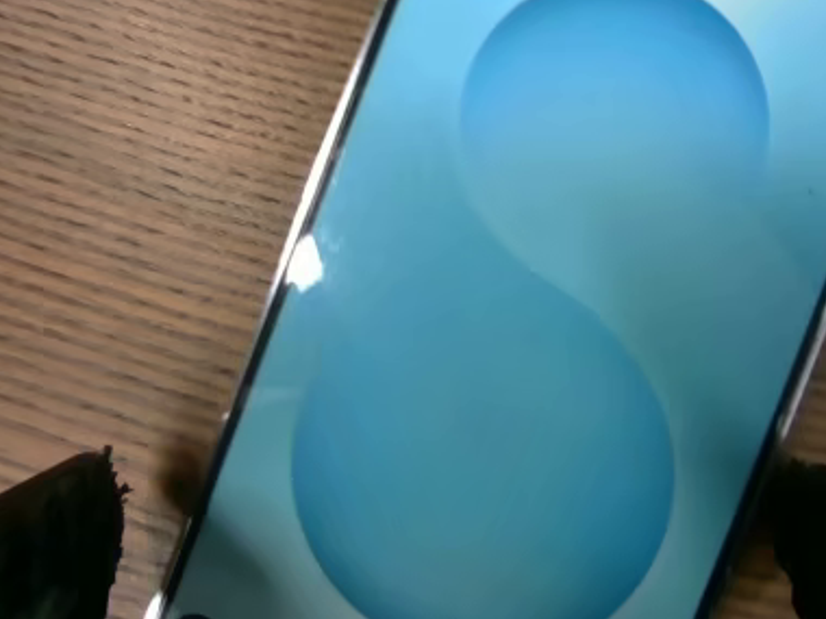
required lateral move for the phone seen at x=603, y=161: Right
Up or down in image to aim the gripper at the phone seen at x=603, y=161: Up
